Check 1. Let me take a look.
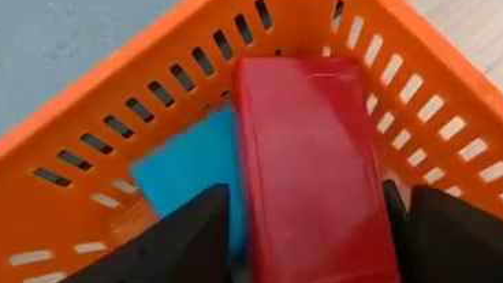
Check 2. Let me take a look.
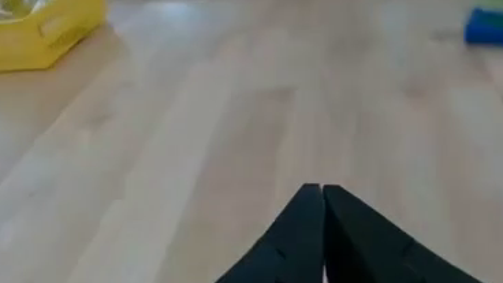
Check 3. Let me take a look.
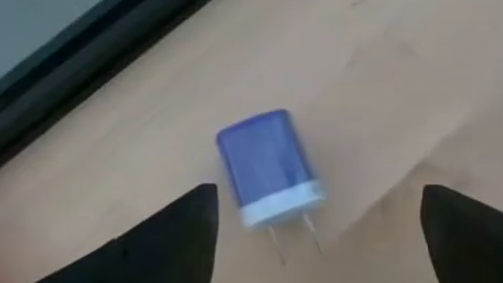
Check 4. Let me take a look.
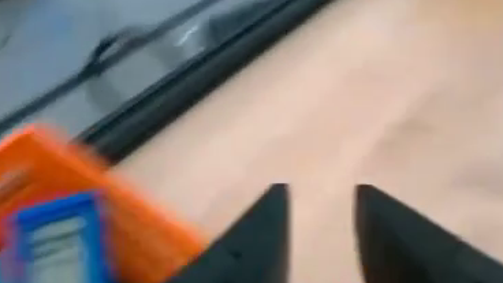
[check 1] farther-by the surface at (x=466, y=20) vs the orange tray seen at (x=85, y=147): 3.8 centimetres
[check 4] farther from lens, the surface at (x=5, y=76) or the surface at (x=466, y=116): The surface at (x=5, y=76)
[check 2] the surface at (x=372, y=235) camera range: 7.6 centimetres
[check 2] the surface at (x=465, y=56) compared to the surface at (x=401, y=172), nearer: The surface at (x=401, y=172)
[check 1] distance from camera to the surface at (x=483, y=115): 9.1 centimetres
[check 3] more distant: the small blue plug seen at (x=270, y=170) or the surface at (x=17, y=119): The surface at (x=17, y=119)
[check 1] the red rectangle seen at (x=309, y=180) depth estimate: 10.5 centimetres
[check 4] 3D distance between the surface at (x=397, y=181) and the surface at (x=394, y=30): 13.6 centimetres
